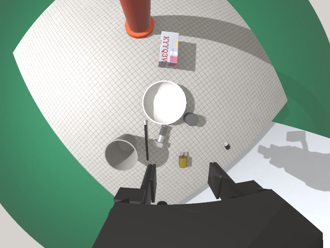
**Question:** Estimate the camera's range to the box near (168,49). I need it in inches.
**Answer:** 12.5 in

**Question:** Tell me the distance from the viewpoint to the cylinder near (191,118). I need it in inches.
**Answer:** 15.3 in

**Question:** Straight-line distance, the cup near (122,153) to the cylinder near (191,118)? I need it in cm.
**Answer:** 22.9 cm

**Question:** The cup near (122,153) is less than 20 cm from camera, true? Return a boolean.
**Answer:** False

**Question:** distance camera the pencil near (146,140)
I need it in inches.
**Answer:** 16.7 in

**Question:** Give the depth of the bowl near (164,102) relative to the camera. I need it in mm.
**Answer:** 410 mm

